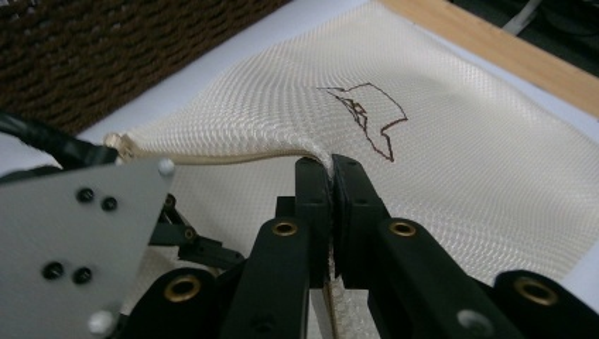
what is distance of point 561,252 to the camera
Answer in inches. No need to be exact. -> 9 inches.
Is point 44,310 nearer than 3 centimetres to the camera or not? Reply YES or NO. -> NO
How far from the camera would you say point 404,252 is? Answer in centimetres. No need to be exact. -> 6 centimetres, roughly.
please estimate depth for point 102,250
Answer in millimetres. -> About 100 millimetres from the camera.
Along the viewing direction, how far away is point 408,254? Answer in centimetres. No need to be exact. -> Its depth is about 6 centimetres.
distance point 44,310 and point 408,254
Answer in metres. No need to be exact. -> Straight line: 0.10 metres.
